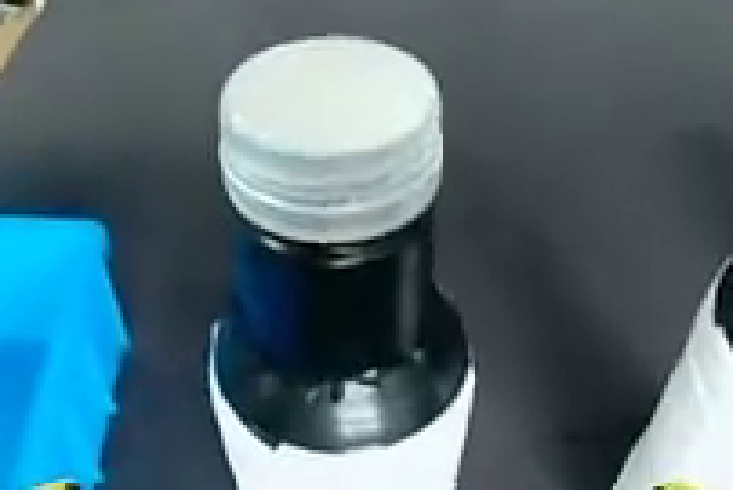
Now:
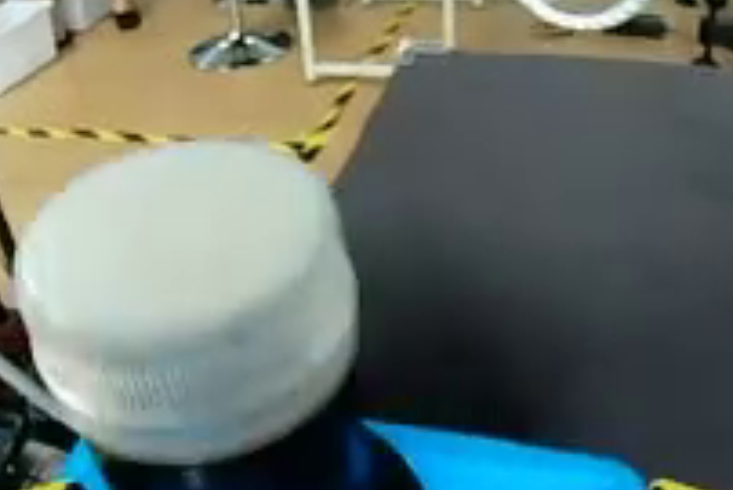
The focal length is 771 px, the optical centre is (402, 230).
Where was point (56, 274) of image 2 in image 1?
moved
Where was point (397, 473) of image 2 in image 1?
moved
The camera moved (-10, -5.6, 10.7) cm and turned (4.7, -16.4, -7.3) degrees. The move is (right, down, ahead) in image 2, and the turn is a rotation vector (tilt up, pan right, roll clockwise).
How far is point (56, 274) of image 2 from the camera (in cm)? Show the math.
Same point in image 1: it moved, so can't triangulate
Depth ≈ 7.9 cm
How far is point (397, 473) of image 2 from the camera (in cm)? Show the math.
Same point in image 1: it moved, so can't triangulate
Depth ≈ 12.7 cm
